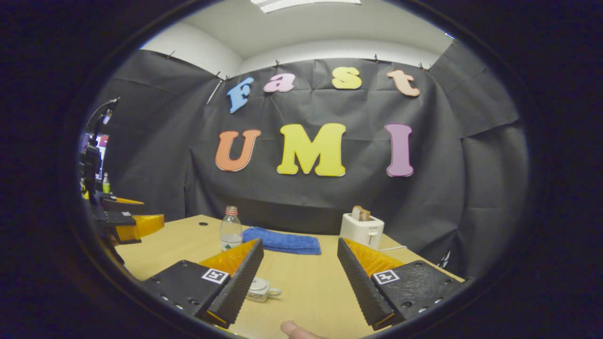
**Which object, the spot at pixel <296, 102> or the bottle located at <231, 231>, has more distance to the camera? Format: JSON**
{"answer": "spot at pixel <296, 102>"}

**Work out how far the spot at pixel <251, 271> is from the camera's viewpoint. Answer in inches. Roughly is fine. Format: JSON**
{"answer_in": 4}

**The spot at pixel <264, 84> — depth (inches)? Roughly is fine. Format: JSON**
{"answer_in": 36}

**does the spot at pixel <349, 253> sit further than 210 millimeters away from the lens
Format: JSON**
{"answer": false}

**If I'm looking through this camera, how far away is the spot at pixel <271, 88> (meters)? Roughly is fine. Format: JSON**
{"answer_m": 0.90}

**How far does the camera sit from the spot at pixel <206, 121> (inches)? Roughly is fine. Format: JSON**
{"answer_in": 37}

